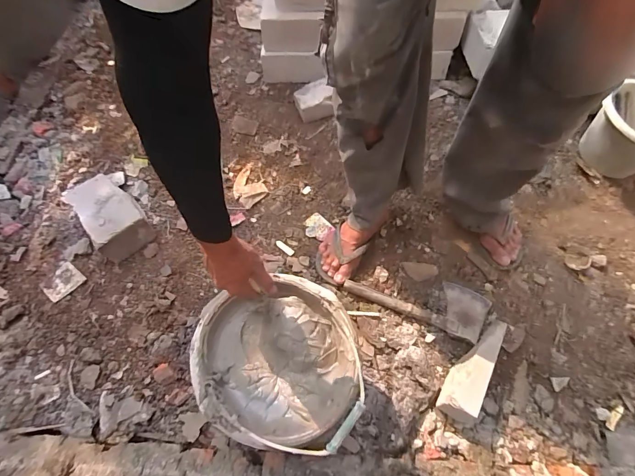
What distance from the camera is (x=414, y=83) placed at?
2.026 ft

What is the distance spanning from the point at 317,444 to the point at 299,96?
2.831 ft

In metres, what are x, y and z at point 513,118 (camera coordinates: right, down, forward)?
(0.325, -0.198, 0.606)

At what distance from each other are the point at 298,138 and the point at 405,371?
26.73 inches

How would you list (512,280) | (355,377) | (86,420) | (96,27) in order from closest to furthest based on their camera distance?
(355,377)
(86,420)
(512,280)
(96,27)

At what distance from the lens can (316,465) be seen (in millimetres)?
642

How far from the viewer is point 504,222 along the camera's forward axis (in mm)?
853

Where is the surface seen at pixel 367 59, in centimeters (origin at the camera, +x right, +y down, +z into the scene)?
(7.0, -24.9, 51.3)

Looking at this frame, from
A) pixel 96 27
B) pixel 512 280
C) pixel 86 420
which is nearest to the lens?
pixel 86 420

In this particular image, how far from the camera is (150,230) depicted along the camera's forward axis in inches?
35.01

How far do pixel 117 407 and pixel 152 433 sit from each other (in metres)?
0.088

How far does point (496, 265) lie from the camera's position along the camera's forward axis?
82.9cm

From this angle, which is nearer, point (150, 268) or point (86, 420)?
point (86, 420)

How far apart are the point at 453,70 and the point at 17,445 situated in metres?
1.326

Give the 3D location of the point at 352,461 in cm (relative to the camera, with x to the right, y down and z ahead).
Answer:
(6.3, 39.3, 64.7)

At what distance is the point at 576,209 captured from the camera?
0.918 metres

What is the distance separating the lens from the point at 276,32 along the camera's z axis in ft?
3.506

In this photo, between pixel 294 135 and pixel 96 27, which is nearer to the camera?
pixel 294 135

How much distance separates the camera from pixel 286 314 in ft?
2.108

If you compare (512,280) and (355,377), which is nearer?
(355,377)

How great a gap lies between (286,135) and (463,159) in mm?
521

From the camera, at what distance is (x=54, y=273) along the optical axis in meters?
0.861

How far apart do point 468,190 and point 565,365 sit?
1.342 ft
